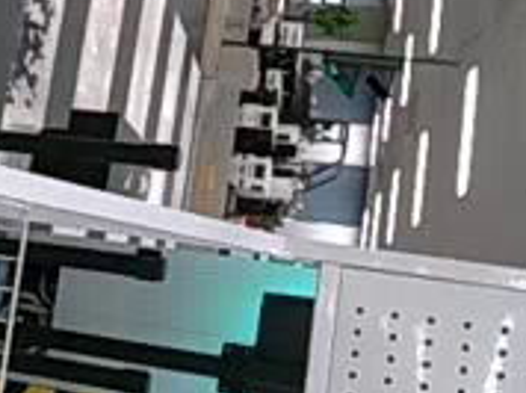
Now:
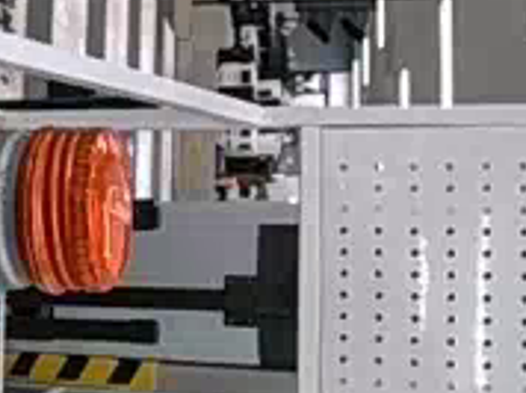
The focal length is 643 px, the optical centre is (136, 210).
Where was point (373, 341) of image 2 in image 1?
out of view
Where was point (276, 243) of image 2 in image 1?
[280, 315]
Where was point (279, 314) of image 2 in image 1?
[277, 390]
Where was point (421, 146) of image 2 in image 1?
[441, 301]
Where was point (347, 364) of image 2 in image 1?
out of view
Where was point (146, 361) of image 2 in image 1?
out of view
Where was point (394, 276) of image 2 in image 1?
out of view
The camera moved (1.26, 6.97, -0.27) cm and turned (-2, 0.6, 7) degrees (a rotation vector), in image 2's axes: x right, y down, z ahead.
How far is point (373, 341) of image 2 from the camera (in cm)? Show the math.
In image 1: out of view, so can't triangulate
Depth by eye ≈ 47.0 cm
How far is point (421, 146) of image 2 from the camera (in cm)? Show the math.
In image 1: (441, 301)
Lens distortion: small
Without the rotation = (441, 301) rotated by (2, -0.6, -7) degrees = (439, 241)
Shift in y = 241 − 146 = 95 px
Pixels from centre = 241 − 210 = 31 px
Depth = (focal length × move down − pixels from centre × move ahead) / shift = (643 × 6.97 − 31 × (-0.27)) / 95 = (4481.71 − (-8.37)) / 95 = 4490.08 / 95 = 47.3 cm
